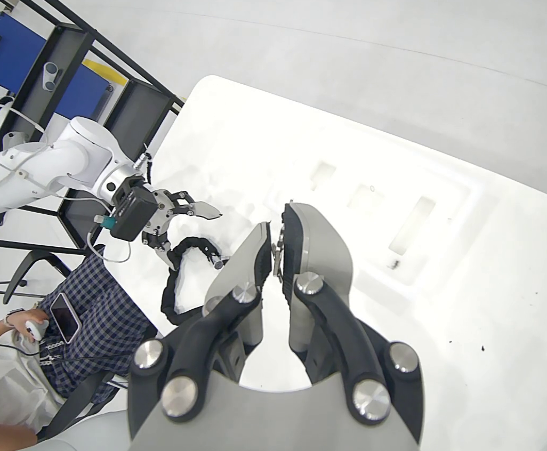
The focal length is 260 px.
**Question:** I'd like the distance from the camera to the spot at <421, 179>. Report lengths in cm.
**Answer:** I'd estimate 38.5 centimeters.

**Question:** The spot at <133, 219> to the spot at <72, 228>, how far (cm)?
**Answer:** Around 114.5 centimeters, point to point.

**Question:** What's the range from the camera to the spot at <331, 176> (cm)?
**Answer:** 45.0 centimeters from the camera.

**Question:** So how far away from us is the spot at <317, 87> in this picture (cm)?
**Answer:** 127.1 centimeters or so.

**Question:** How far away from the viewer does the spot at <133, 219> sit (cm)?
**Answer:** Approximately 33.4 centimeters.

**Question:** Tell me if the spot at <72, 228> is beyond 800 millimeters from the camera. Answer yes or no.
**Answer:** yes

